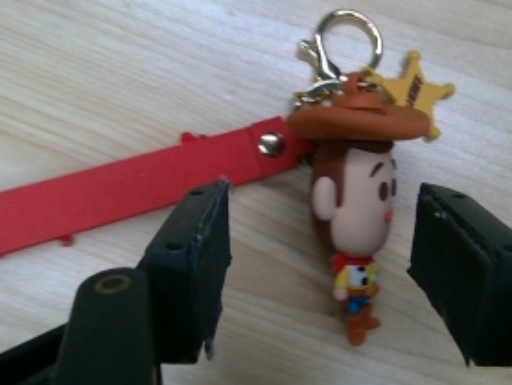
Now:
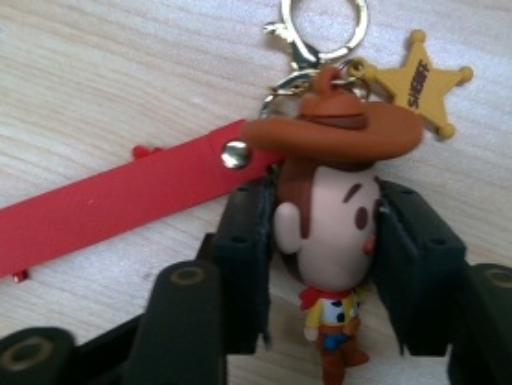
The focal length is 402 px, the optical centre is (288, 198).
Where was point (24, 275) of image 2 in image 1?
[64, 242]
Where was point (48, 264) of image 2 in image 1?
[87, 233]
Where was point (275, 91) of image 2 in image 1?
[300, 97]
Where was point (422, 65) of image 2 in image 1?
[417, 78]
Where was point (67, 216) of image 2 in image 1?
[114, 187]
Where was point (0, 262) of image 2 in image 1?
[47, 227]
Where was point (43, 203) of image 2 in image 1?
[93, 174]
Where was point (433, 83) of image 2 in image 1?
[425, 94]
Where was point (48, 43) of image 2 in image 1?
[101, 40]
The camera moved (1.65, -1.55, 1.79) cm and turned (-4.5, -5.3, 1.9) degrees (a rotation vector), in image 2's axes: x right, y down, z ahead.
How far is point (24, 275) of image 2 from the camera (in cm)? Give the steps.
In image 1: (64, 242)
Lens distortion: small
Without the rotation = (64, 242) rotated by (4.5, 5.3, -1.9) degrees = (113, 215)
Shift in x = 113 − 24 = 89 px
Pixels from centre = 113 − 288 = -175 px
Depth = (focal length × move right − pixels from centre × move ahead) ÷ shift = (402 × 1.65 − (-175) × 1.79) ÷ 89 = (663.3 − (-313.25)) ÷ 89 = 976.55 ÷ 89 = 11.0 cm
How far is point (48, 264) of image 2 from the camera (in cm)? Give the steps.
In image 1: (87, 233)
Lens distortion: small
Without the rotation = (87, 233) rotated by (4.5, 5.3, -1.9) degrees = (133, 206)
Shift in x = 133 − 48 = 85 px
Pixels from centre = 133 − 288 = -155 px
Depth = (focal length × move right − pixels from centre × move ahead) ÷ shift = (402 × 1.65 − (-155) × 1.79) ÷ 85 = (663.3 − (-277.45)) ÷ 85 = 940.75 ÷ 85 = 11.1 cm
